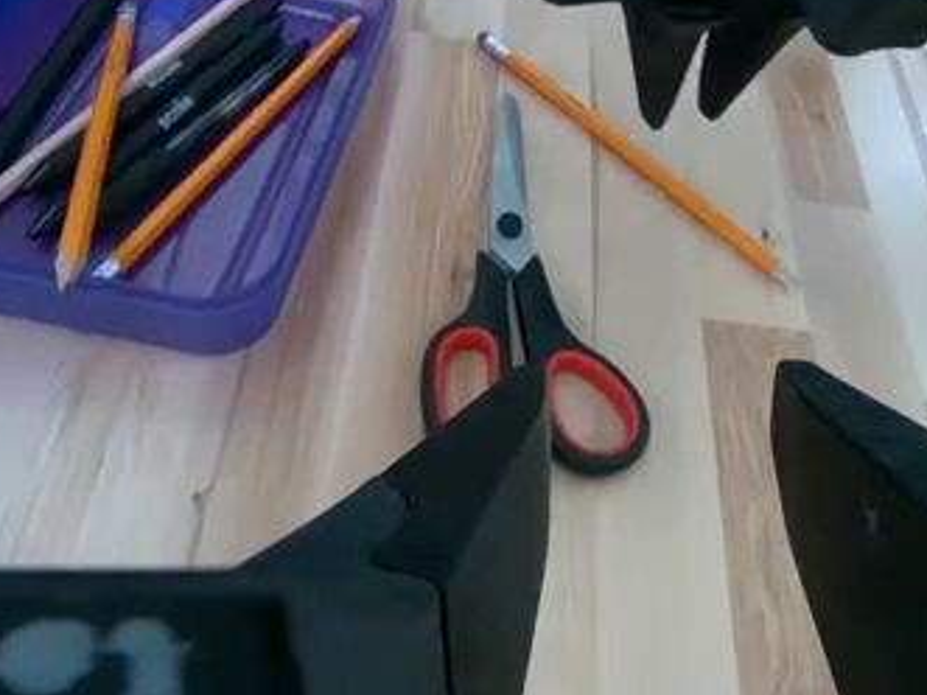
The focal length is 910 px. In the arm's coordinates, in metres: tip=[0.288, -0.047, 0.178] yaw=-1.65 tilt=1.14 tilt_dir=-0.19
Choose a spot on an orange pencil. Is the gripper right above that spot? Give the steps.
Orange pencil: at (639, 169)
Going straight down, the gripper lands: below the picture
Error right in the picture ≈ 0.051 m
Error up in the picture ≈ 0.242 m
Picture right, in the arm's axes = (cos(yaw), sin(yaw)) = (cos(-1.65), sin(-1.65)) = (-0.079, -0.997)
Picture up, in the arm's axes = (-sin(yaw), cos(yaw)) = (0.997, -0.079)
Move = error right × picture right + error up × picture up = 0.051 × (-0.079, -0.997) + 0.242 × (0.997, -0.079) = (0.237, -0.070) m
Goal = tip + move = (0.288, -0.047) + (0.237, -0.070) = (0.525, -0.117) m
Length of the move = √(0.237² + (-0.070)²) = 0.247 m
Lined up (within 0.02 m)? 0.247 ≥ 0.02, so no
